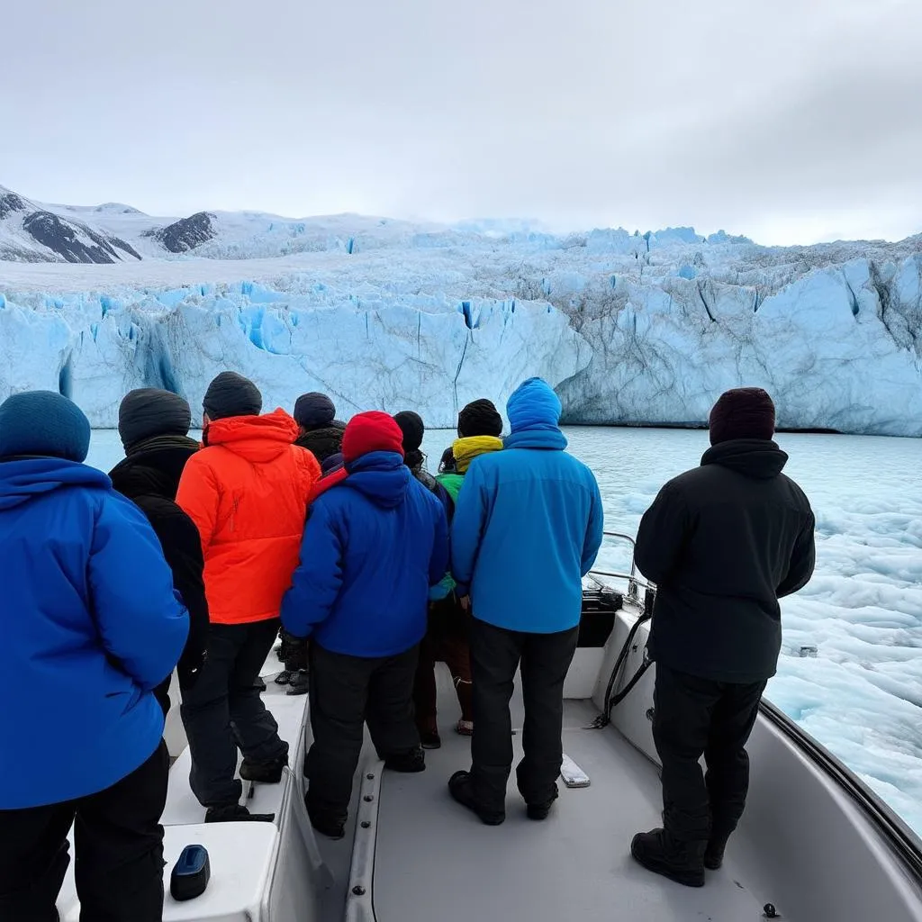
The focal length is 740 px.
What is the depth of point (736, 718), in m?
2.513
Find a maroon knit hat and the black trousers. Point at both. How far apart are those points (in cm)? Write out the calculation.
Maroon knit hat: at (742, 416), depth: about 242.1 cm
Black trousers: at (538, 709), depth: about 280.6 cm
Difference across the image: about 125.4 cm
Depth difference = 280.6 - 242.1 = 38.5 cm
Total distance = sqrt(difference across the image^2 + depth difference^2) = sqrt(125.4^2 + 38.5^2) = 131.2 cm
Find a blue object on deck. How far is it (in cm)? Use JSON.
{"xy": [190, 873], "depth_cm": 177.0}
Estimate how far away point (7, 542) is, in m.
1.572
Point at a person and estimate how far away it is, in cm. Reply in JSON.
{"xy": [716, 623], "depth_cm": 241.6}
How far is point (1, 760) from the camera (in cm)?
158.1
